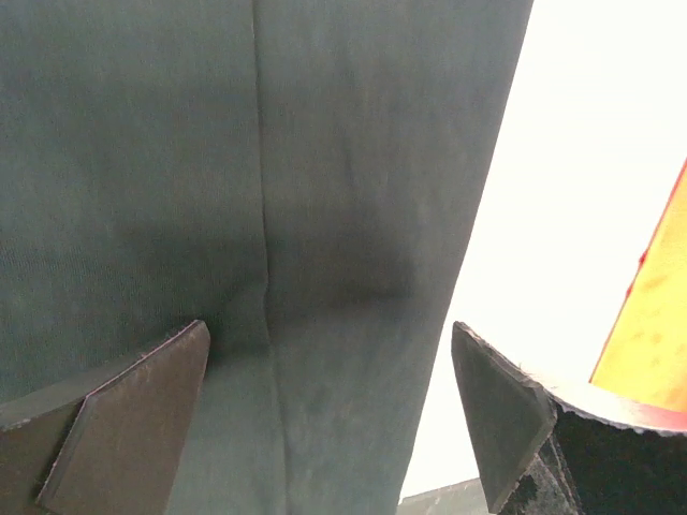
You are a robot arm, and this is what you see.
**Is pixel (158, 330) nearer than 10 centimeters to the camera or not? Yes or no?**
no

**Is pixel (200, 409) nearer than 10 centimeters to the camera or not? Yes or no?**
no

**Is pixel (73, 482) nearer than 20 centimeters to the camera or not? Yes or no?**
yes

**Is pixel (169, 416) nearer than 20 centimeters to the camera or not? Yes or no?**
yes

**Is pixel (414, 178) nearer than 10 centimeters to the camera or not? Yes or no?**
no

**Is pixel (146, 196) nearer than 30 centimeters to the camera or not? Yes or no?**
yes

